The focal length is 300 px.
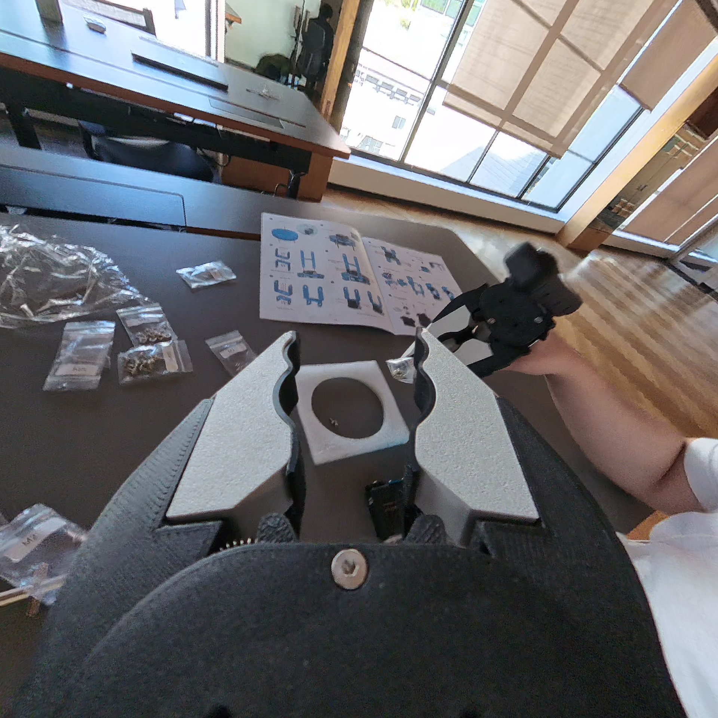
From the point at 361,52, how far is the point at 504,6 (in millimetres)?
1374

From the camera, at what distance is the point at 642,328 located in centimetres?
415.5

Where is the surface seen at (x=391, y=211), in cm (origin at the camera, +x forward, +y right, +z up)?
(363.1, 39.4, 177.4)

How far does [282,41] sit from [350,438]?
3.85 meters

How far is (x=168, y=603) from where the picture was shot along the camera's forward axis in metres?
0.05

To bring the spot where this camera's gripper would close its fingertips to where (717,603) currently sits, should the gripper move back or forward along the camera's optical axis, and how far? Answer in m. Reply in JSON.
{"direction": "forward", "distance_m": 0.087}

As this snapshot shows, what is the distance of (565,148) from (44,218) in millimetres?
5820

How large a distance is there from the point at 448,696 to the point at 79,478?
30.3 cm

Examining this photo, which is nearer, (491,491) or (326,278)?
(491,491)

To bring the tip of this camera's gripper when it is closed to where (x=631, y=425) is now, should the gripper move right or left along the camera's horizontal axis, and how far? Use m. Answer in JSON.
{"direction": "right", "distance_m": 0.324}

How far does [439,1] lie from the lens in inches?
107.78

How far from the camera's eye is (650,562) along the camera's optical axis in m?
0.29

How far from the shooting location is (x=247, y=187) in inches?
109.15

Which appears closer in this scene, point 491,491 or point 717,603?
point 491,491

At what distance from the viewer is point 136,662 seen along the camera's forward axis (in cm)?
4.1

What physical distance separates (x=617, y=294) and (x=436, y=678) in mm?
6331

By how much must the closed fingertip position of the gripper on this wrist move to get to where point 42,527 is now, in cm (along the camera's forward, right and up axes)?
(5.3, -21.6, -13.0)

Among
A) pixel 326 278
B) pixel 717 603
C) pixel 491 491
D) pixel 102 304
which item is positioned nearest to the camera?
pixel 491 491

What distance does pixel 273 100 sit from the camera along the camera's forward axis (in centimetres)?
133.7

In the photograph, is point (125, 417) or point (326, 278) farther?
point (326, 278)

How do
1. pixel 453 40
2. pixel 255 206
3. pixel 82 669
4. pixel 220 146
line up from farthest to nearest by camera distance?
pixel 453 40, pixel 220 146, pixel 255 206, pixel 82 669

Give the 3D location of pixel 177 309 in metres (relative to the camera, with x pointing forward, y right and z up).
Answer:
(0.364, -0.220, 0.059)

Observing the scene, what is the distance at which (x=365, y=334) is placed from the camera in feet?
1.50

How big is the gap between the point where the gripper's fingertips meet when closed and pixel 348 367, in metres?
0.23

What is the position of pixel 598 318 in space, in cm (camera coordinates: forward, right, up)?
(383.4, 305.3, 51.2)

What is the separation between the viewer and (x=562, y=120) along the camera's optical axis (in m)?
3.93

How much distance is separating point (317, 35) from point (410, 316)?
12.567 ft
